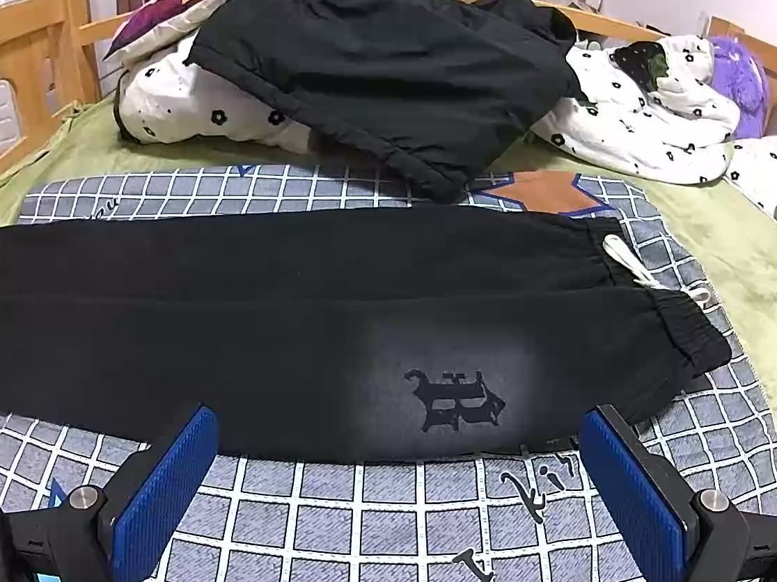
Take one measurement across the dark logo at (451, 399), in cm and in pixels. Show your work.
Real size: about 6.2 cm
Edges: (419, 400), (502, 399)
Size in pixels = sqrt((502 - 419)^2 + (400 - 399)^2) = 83 px
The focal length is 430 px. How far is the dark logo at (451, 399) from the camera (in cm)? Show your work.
Distance = focal length * real size / size in pixels = 430 * 6.2 / 83 = 32.1 cm
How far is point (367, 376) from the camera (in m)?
0.318
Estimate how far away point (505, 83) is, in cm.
52.3
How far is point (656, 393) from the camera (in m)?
0.305
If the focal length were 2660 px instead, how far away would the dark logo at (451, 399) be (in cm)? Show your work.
Distance = focal length * real size / size in pixels = 2660 * 6.2 / 83 = 198.7 cm
